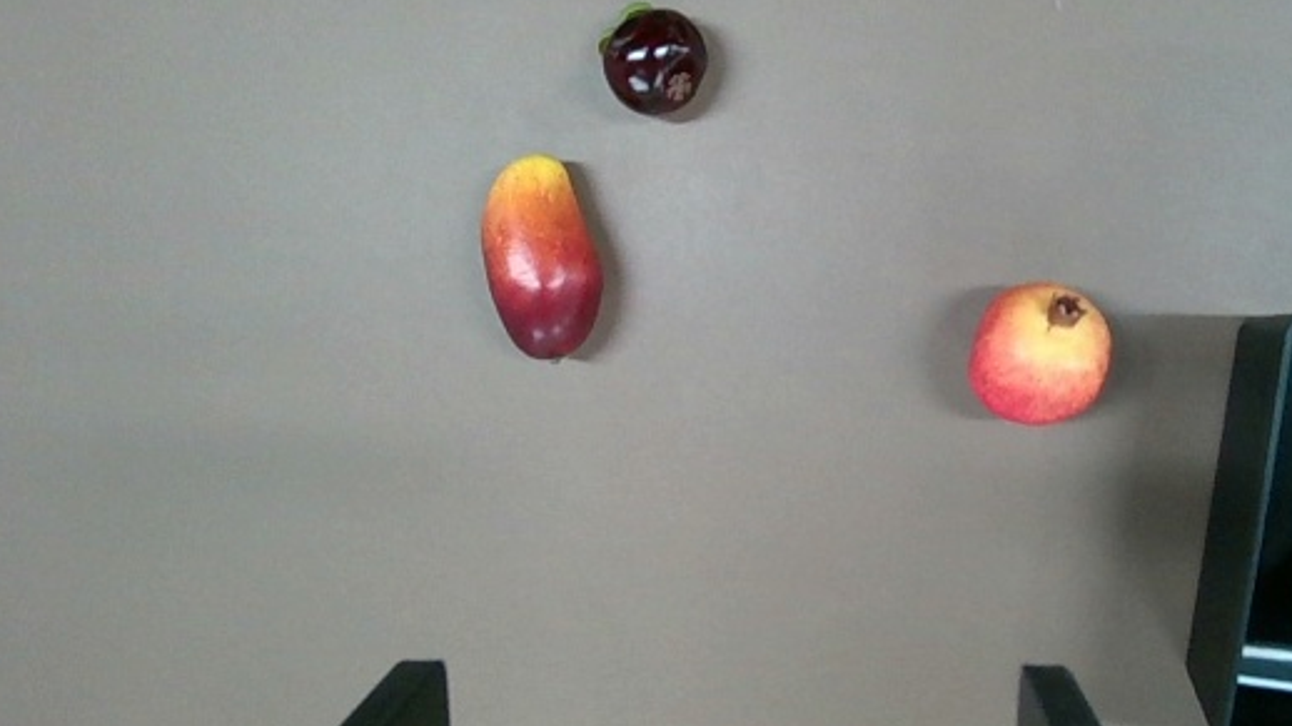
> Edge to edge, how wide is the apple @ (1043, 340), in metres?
About 0.069 metres across.
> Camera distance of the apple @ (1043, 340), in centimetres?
Looks like 50.7 centimetres.
